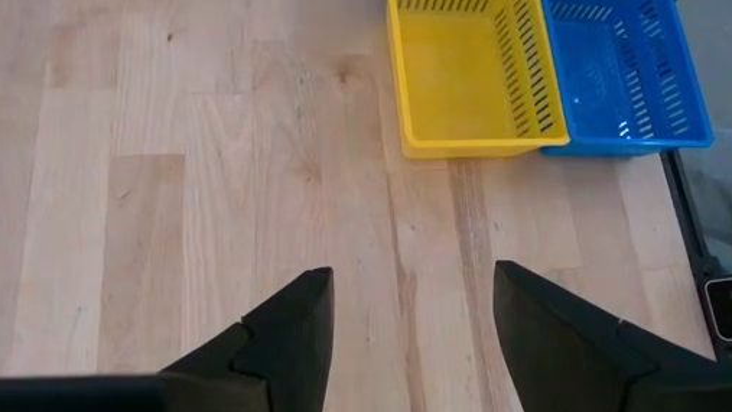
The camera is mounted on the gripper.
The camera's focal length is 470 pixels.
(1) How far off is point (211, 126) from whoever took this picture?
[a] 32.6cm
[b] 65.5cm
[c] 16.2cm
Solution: a
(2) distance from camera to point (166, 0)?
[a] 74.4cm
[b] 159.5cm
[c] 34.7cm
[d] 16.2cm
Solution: c
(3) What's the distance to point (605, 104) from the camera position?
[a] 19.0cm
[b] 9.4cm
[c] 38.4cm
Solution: c
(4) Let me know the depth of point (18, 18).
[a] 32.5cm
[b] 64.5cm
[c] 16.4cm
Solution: a
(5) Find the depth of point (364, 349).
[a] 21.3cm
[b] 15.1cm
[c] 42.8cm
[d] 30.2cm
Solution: d
